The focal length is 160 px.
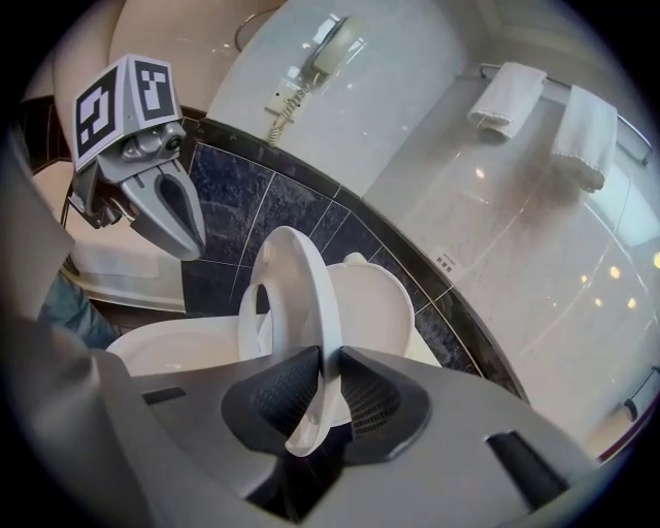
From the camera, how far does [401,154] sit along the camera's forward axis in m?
0.467

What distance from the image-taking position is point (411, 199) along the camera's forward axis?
43.2 centimetres

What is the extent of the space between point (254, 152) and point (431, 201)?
0.516 metres

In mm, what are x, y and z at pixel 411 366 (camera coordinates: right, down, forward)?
(42, 51, 69)

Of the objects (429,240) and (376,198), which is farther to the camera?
(376,198)

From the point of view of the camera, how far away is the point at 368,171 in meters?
0.518

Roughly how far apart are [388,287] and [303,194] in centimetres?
41.5

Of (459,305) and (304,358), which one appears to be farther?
(459,305)

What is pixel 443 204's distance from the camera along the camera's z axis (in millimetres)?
358

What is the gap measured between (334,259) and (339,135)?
0.461m

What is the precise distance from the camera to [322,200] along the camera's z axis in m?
0.543

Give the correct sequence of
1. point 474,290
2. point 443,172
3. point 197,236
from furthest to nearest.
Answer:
1. point 443,172
2. point 474,290
3. point 197,236

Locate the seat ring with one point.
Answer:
(295, 299)

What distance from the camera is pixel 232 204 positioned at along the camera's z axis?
422mm

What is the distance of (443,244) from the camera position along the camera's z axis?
35.4 cm

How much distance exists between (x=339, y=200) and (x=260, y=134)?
1.139ft

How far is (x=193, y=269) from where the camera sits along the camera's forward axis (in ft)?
1.681

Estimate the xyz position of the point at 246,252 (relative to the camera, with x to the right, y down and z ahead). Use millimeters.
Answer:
(-334, -67, 573)
